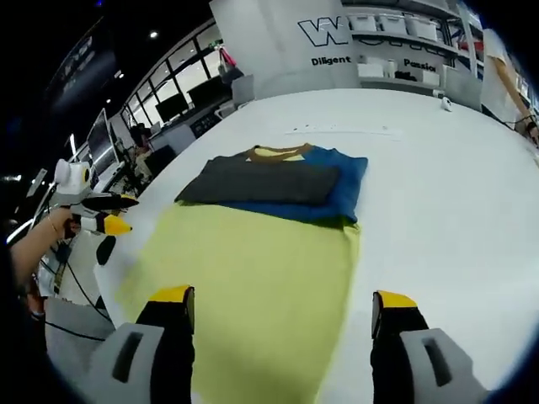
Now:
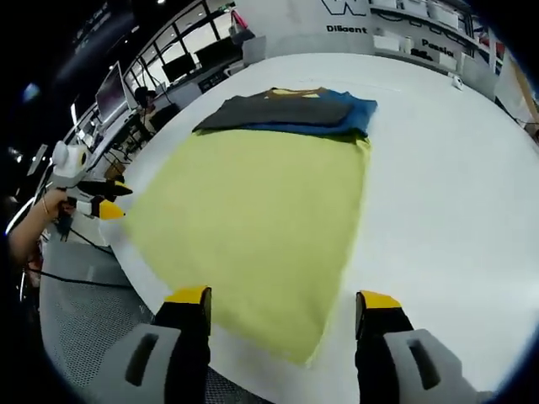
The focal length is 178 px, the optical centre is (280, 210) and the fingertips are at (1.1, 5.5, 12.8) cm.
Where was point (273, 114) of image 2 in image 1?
[253, 189]
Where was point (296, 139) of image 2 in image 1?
[278, 223]
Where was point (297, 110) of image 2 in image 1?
[279, 183]
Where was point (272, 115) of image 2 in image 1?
[252, 190]
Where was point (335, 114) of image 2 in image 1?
[321, 186]
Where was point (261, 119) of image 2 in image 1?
[241, 195]
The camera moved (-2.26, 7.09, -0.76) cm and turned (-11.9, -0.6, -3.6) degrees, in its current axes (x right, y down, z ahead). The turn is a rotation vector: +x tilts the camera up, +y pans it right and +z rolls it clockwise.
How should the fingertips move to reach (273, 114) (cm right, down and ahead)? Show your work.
Match in image 1: (253, 189)
Lens distortion: too large to triangulate
Depth by eye ≈ 27.5 cm
Right of the camera ≈ -1.2 cm
Down from the camera ≈ -16.6 cm
From the fingertips = (right, down, depth) - fingertips = (-1.2, -16.6, 27.5) - (1.1, 5.5, 12.8) = (-2.3, -22.1, 14.7) cm
Between the fingers? no
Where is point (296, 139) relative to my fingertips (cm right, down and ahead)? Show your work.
Match in image 1: (278, 223)
Lens distortion: too large to triangulate
Depth by eye ≈ 23.0 cm
Right of the camera ≈ 2.1 cm
Down from the camera ≈ -9.9 cm
From the fingertips = (right, down, depth) - fingertips = (2.1, -9.9, 23.0) - (1.1, 5.5, 12.8) = (1.0, -15.4, 10.2) cm
Between the fingers? no
